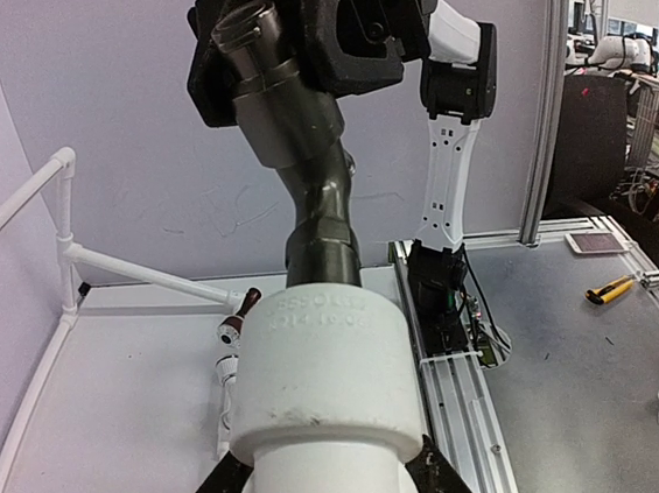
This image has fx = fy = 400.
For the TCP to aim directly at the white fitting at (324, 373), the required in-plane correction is 0.00m to the left and 0.04m up.
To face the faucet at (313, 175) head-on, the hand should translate 0.01m to the left and 0.06m up.
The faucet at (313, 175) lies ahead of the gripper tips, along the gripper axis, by 0.05m.
